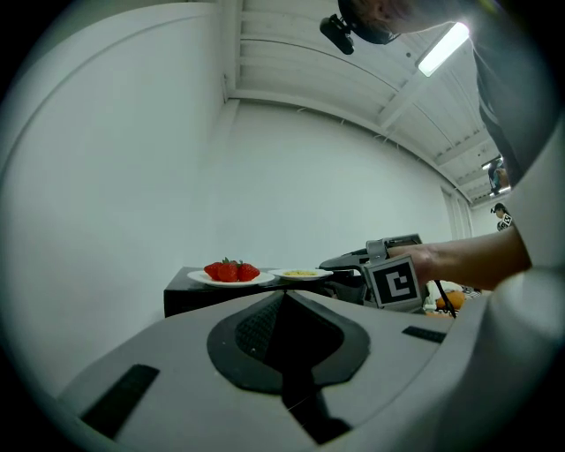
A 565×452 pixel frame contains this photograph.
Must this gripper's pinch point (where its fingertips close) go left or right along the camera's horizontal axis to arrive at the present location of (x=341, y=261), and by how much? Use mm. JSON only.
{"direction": "right", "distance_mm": 101}

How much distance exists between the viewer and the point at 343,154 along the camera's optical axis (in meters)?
1.263

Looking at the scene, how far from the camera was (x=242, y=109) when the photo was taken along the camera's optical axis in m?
1.150

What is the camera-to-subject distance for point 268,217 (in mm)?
999

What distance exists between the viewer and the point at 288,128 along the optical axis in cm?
119.6

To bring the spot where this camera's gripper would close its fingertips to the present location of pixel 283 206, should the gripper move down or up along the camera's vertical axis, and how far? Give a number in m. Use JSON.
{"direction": "up", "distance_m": 0.203}

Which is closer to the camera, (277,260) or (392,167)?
(277,260)

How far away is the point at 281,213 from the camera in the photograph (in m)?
1.023

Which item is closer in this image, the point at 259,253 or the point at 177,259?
the point at 177,259

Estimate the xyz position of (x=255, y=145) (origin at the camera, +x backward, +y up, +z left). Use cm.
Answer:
(-109.1, 72.6, 26.7)

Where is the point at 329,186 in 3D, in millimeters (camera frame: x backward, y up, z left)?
(-1149, 349, -403)

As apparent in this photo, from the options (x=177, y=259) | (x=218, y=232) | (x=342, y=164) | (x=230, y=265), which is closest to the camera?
(x=230, y=265)

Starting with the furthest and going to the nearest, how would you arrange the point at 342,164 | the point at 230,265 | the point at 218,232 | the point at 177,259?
the point at 342,164 > the point at 218,232 > the point at 177,259 > the point at 230,265

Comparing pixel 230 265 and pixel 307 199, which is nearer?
pixel 230 265

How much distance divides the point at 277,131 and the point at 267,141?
0.604ft

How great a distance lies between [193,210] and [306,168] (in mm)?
988

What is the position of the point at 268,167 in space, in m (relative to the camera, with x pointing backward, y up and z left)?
(-1.073, 0.491, 0.137)

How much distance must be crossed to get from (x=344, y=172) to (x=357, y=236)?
0.634 m

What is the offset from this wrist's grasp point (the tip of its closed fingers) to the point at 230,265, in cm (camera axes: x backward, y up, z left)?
(-9.7, -1.3, 9.7)

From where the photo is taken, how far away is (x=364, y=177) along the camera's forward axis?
126.0 centimetres

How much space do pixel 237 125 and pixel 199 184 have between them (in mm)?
721

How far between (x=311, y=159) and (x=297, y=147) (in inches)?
6.72

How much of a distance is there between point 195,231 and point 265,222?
0.509 metres

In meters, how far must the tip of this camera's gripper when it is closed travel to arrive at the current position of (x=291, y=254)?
0.892

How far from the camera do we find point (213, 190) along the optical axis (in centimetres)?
92.0

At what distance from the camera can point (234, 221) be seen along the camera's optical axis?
93.9cm

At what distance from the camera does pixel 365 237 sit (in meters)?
1.133
